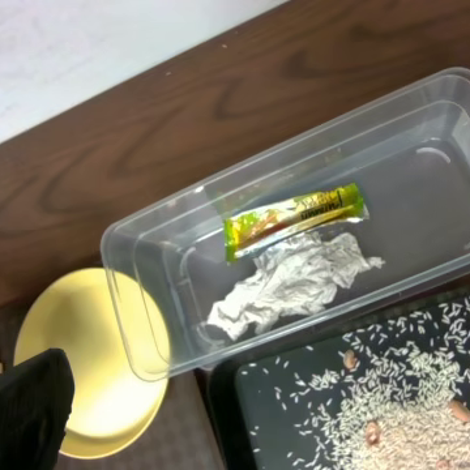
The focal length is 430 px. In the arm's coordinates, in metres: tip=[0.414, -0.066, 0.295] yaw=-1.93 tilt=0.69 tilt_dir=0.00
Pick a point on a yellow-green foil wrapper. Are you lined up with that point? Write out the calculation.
Yellow-green foil wrapper: pixel (266, 223)
Spot straight below the gripper: (370, 341)
Offset right in the picture ≈ -0.087 m
Offset up in the picture ≈ 0.105 m
Picture right, in the arm's axes = (cos(yaw), sin(yaw)) = (cos(-1.93), sin(-1.93)) = (-0.352, -0.936)
Picture up, in the arm's axes = (-sin(yaw), cos(yaw)) = (0.936, -0.352)
Move = offset right · picture right + offset up · picture up = -0.087 · (-0.352, -0.936) + 0.105 · (0.936, -0.352) = (0.129, 0.044) m
Goal = tip + move = (0.414, -0.066) + (0.129, 0.044) = (0.543, -0.022) m
Length of the move = √(0.129² + 0.044²) = 0.136 m
Lined up (within 0.02 m)? 0.136 ≥ 0.02, so no
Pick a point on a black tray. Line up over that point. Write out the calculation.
Black tray: pixel (225, 397)
Spot straight below the gripper: (370, 341)
Offset right in the picture ≈ -0.136 m
Offset up in the picture ≈ -0.055 m
Picture right, in the arm's axes = (cos(yaw), sin(yaw)) = (cos(-1.93), sin(-1.93)) = (-0.352, -0.936)
Picture up, in the arm's axes = (-sin(yaw), cos(yaw)) = (0.936, -0.352)
Move = offset right · picture right + offset up · picture up = -0.136 · (-0.352, -0.936) + (-0.055) · (0.936, -0.352) = (-0.004, 0.147) m
Goal = tip + move = (0.414, -0.066) + (-0.004, 0.147) = (0.410, 0.081) m
Length of the move = √((-0.004)² + 0.147²) = 0.147 m
Lined up already (within 0.02 m)? 0.147 ≥ 0.02, so no
